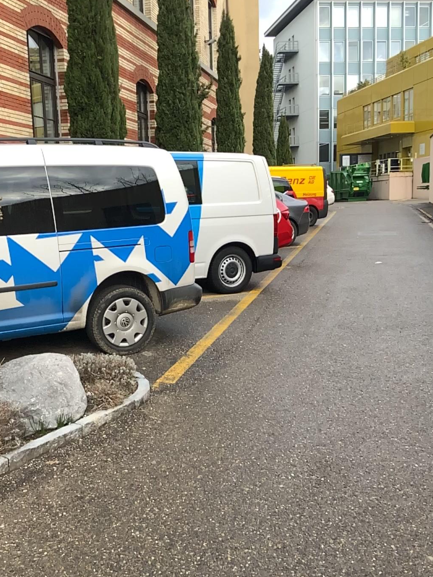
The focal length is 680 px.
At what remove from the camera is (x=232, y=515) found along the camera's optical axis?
311 centimetres

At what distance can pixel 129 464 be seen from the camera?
3.68 m

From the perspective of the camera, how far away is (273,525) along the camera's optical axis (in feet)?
9.91

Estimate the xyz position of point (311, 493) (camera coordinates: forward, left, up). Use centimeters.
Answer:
(332, -47, -101)

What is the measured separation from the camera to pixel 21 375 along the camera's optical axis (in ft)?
13.4

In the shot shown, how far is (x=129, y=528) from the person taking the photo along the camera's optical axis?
9.81ft

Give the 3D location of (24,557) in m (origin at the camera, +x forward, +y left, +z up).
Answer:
(2.76, 0.79, -1.11)

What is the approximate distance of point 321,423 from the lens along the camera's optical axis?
4.21m

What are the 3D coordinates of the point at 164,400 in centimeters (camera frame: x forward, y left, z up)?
(467, 36, -78)

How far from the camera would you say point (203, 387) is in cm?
489

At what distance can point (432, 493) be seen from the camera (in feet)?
10.9

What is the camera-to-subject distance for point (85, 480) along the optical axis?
3478mm
